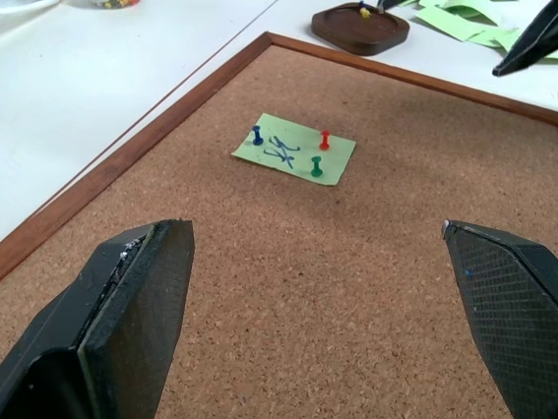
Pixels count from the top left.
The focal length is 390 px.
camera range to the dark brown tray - 41.4cm.
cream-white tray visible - No.
